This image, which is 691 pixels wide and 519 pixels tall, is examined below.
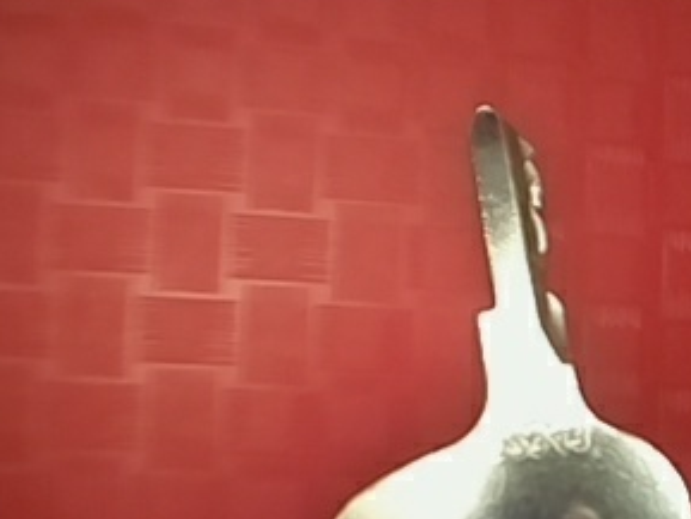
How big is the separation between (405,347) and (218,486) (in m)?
0.02

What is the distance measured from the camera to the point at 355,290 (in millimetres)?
80

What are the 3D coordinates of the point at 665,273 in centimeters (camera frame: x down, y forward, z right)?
(0.1, 8.0, 3.3)

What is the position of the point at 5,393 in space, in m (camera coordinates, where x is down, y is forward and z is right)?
(0.013, 0.079, -0.033)

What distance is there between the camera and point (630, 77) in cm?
8.5

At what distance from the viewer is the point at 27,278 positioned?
0.08 metres

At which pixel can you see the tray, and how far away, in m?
(82, 173), 0.083 m

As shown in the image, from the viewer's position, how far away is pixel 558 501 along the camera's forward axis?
7.2 cm

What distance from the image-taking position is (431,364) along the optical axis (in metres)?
0.08

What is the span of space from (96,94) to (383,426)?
0.04 m

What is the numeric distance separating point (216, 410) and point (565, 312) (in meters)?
0.04

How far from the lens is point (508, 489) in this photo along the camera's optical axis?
72 millimetres

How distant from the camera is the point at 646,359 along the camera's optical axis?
0.257 ft

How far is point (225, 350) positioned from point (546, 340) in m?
0.03

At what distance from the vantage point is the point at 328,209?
82 mm
